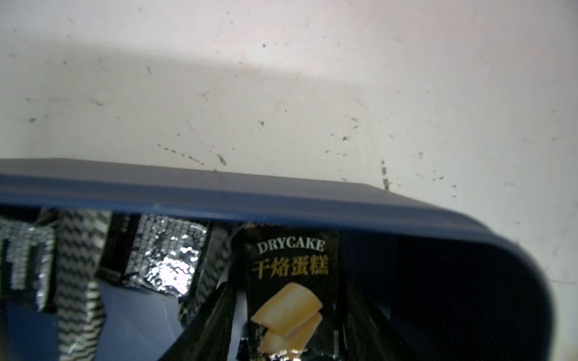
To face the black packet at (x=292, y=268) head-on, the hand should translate 2 mm right and 25 mm up.
